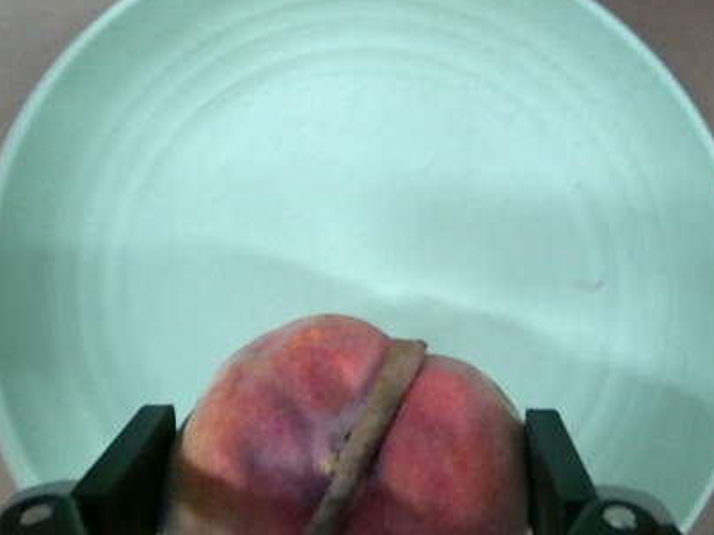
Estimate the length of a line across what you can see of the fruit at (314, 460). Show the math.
Real span ≈ 6.7 cm
Opposite edges: (173, 460), (523, 460)
Span in the image = 523 - 173 = 350 px
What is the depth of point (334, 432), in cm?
12.3
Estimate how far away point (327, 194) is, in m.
0.216
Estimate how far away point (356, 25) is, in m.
0.207
